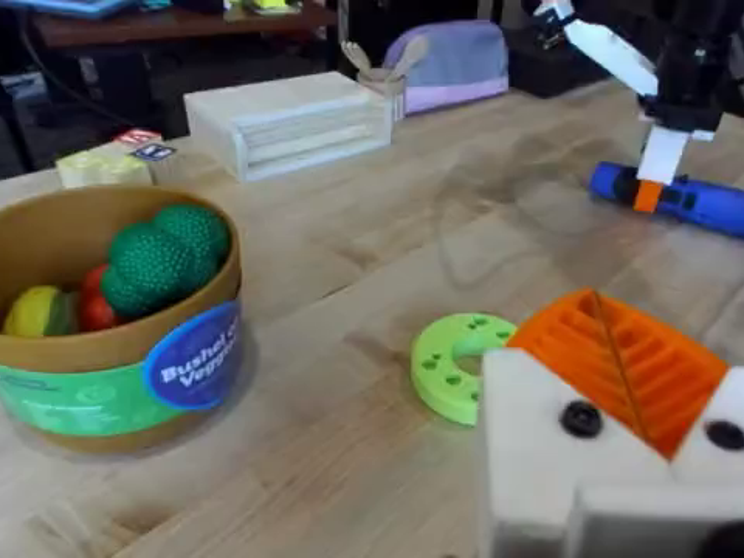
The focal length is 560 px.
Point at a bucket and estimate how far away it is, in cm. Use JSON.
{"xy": [109, 389], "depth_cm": 26.7}
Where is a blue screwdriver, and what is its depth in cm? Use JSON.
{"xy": [743, 214], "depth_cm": 55.6}
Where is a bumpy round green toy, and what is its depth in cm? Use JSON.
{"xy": [168, 253], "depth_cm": 29.1}
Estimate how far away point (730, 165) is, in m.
0.725
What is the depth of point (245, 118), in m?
0.556
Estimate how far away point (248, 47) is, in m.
3.376
